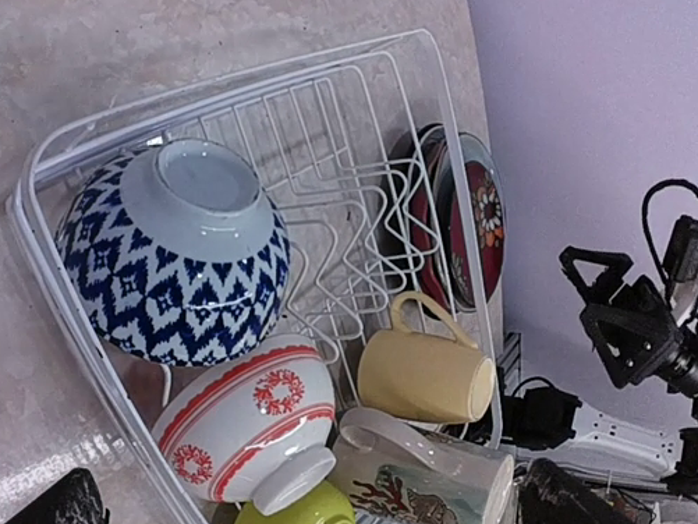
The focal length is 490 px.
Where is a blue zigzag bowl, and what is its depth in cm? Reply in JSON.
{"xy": [173, 245], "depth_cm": 18.1}
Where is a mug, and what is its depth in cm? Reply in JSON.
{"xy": [418, 376], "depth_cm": 38.7}
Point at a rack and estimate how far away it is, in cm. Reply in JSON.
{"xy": [316, 120], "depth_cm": 41.2}
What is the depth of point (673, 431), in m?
0.530
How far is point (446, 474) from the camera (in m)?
0.328
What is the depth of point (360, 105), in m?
0.459
